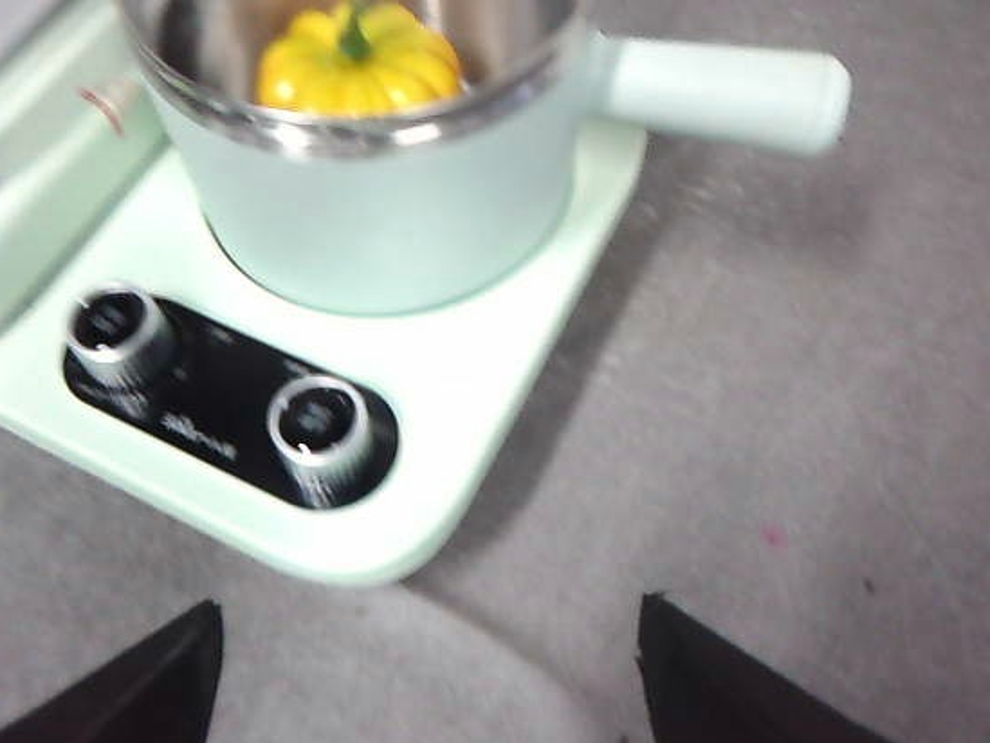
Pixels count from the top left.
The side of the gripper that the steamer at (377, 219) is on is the left.
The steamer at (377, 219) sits 25.9 centimetres from the camera.
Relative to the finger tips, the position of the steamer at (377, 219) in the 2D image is higher.
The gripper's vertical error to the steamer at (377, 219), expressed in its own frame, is 4.1 centimetres up.
